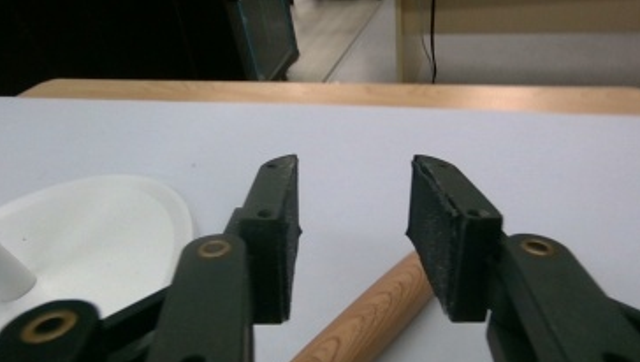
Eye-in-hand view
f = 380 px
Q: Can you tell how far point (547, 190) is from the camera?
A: About 23.8 centimeters
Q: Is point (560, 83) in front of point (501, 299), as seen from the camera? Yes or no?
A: No
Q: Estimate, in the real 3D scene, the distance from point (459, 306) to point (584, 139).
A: About 25.7 centimeters
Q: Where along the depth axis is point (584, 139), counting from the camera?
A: About 26.9 centimeters
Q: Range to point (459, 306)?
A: About 7.9 centimeters
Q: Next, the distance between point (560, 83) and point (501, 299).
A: About 186.4 centimeters
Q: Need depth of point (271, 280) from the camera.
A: About 7.9 centimeters
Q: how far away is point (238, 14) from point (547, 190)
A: About 148.1 centimeters
